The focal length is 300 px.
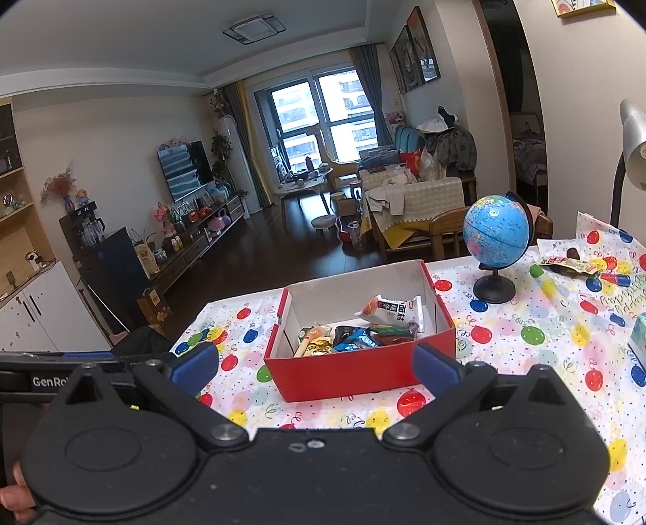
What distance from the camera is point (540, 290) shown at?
19.78 inches

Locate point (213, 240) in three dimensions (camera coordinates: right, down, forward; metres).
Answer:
(-1.328, -0.439, 3.679)

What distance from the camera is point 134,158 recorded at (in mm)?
2757

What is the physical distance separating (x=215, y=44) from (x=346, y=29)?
1.941 meters

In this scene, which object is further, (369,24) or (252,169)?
(252,169)

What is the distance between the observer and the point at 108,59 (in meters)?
1.851

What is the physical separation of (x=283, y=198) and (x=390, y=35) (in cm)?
284.0

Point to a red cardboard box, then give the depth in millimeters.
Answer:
(355, 375), 423 millimeters

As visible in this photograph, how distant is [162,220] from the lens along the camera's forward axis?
10.165ft

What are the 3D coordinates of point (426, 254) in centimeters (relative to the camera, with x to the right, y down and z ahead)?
(84.6, -16.4, 223.9)

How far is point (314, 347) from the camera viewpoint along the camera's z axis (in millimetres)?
494

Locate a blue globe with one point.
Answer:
(495, 232)

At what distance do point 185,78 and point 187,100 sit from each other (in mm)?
430

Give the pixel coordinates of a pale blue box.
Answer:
[638, 335]

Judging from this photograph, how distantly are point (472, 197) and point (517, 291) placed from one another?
171.2cm

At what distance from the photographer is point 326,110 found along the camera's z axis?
4534 millimetres

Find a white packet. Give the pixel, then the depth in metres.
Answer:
(393,311), 0.549 metres

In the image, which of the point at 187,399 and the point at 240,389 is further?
the point at 240,389

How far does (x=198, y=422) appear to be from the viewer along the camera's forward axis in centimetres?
5.8

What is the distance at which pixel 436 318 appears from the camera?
0.492 meters

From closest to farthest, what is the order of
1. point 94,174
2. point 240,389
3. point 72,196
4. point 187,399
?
point 187,399 → point 240,389 → point 72,196 → point 94,174
